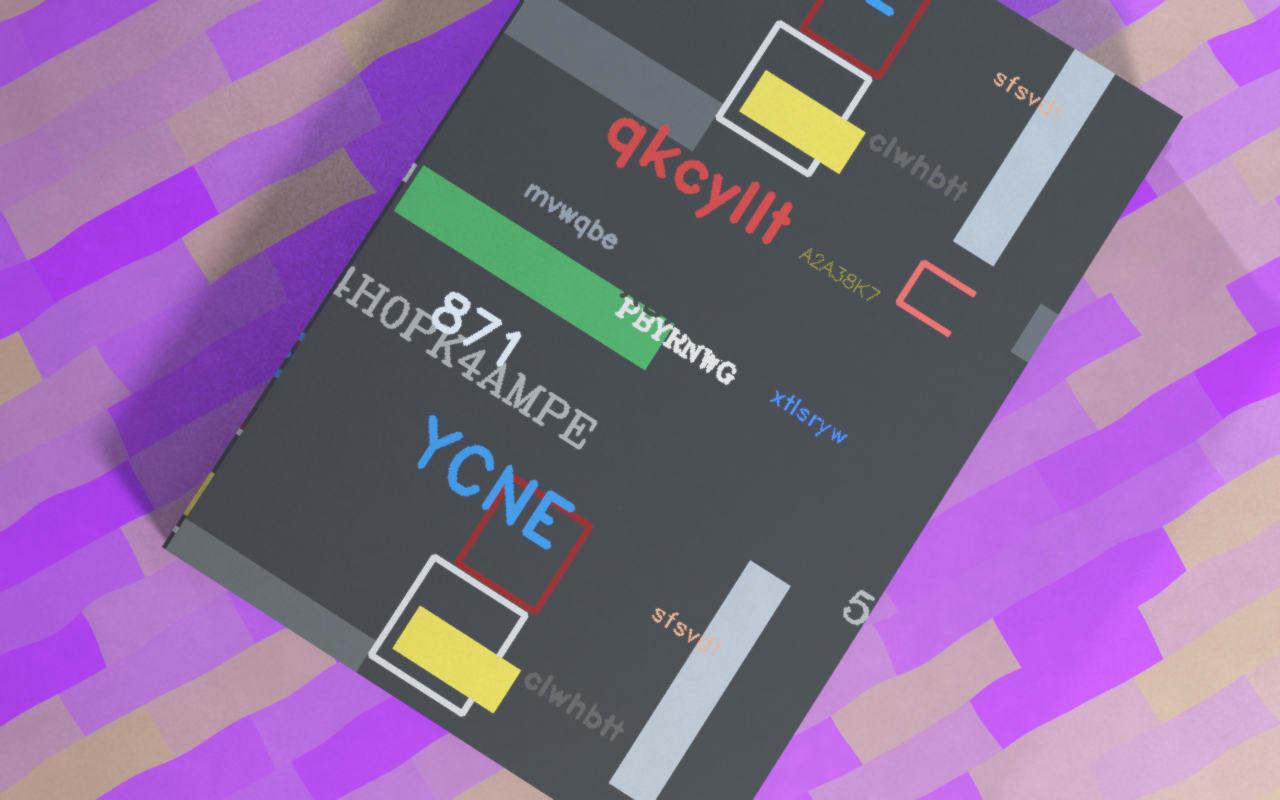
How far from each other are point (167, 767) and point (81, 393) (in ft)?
0.249

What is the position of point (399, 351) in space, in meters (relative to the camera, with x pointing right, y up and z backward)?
(-0.046, 0.009, -0.629)

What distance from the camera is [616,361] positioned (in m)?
0.629

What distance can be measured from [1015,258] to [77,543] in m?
0.192

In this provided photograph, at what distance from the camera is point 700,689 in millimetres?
623

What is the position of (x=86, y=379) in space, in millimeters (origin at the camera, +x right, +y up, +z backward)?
(-110, 4, -650)

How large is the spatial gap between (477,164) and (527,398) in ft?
0.153

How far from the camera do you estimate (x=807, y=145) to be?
634mm

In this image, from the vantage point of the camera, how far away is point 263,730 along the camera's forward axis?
642mm

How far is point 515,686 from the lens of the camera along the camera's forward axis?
62.3 cm

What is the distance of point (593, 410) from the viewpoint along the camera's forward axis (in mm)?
628

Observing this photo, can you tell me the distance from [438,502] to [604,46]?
0.094 metres

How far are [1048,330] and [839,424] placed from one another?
0.044 m

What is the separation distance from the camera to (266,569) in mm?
625

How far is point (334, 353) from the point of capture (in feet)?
2.065

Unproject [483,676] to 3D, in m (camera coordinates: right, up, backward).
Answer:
(-0.030, -0.053, -0.623)

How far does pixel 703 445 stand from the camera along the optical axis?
0.628 meters

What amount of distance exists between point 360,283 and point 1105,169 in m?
0.146
